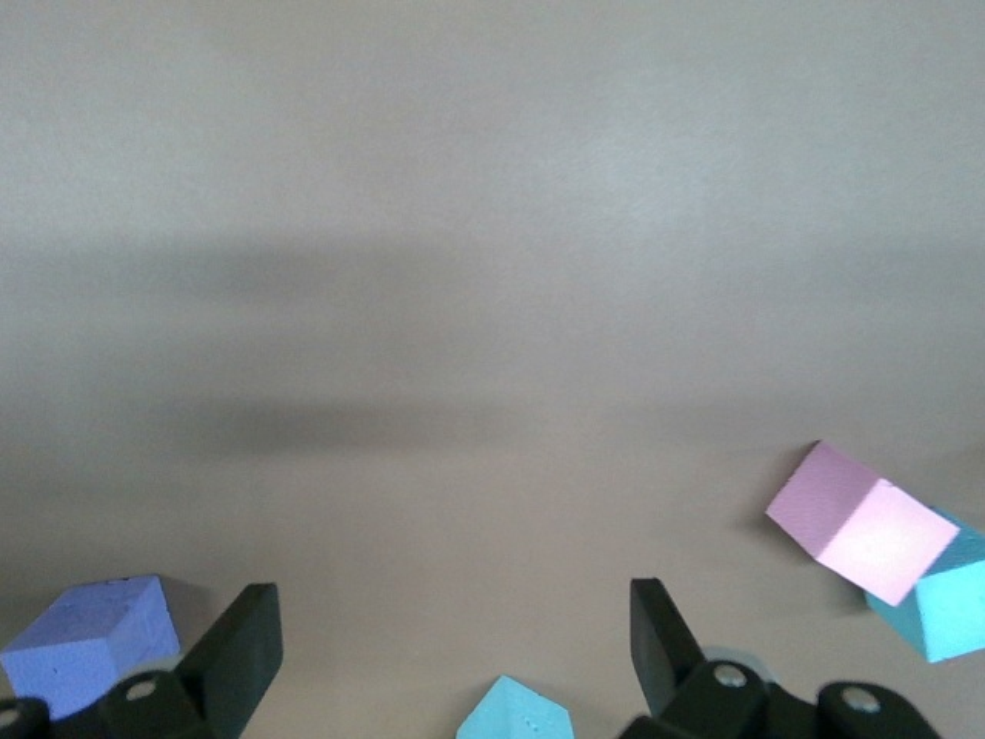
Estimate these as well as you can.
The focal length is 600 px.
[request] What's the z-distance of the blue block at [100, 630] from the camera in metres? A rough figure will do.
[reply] 0.33
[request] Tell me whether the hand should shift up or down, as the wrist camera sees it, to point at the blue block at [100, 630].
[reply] down
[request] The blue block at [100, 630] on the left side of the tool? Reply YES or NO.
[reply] YES
